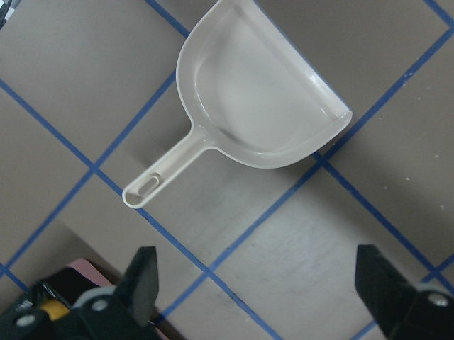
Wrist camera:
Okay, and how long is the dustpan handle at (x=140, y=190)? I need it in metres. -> 0.141 m
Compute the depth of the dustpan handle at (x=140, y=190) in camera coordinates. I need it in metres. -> 0.410 m
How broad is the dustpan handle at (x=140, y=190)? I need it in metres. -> 0.030 m
